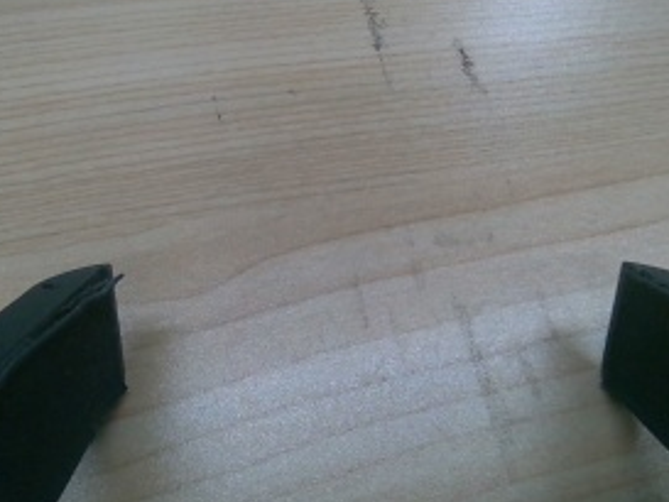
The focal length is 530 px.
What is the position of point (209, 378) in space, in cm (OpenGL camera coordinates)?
(-2.4, -2.4, -9.9)

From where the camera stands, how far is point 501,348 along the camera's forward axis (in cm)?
10.4

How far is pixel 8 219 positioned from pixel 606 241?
130 mm

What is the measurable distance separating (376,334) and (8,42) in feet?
0.406

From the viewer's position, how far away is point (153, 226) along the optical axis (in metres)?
0.114

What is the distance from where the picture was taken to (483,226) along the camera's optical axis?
0.117 m

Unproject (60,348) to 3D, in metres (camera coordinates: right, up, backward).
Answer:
(-0.036, -0.013, -0.067)

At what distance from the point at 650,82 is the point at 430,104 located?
0.057 m

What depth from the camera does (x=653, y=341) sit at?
80 mm

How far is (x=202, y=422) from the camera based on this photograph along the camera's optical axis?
3.75 inches

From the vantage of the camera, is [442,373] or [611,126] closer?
[442,373]

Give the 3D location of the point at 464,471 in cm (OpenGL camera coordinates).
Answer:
(2.3, -3.9, -9.3)

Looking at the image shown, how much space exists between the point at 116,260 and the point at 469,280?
0.074m

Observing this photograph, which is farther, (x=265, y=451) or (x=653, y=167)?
(x=653, y=167)

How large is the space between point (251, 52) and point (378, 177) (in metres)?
0.050

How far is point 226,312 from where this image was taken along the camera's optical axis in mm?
105

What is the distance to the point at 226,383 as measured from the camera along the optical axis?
99mm

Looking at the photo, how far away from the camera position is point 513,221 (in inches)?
4.64

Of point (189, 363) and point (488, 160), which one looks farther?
point (488, 160)

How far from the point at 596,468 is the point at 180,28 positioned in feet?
0.459

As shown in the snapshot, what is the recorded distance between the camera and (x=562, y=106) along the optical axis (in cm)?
13.4
